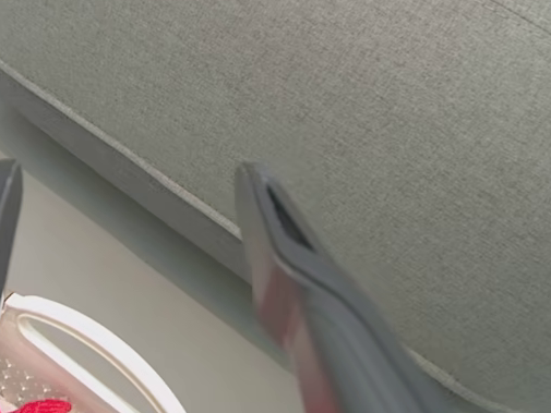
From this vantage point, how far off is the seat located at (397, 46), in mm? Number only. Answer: 302
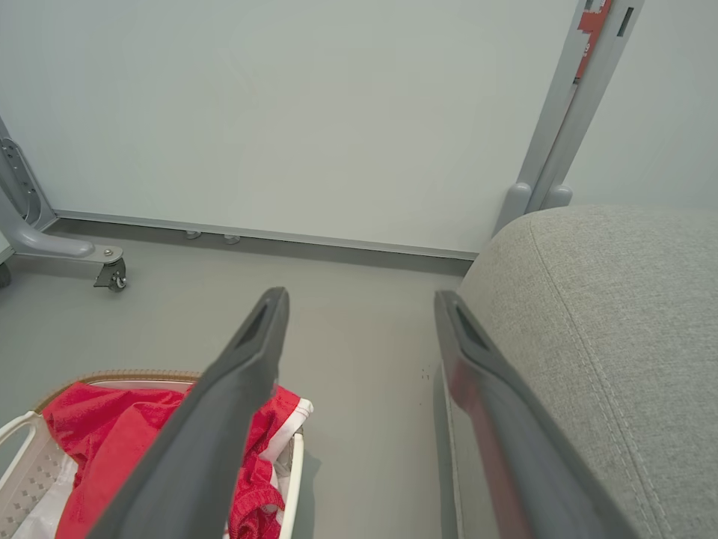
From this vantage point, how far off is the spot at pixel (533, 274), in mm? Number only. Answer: 326
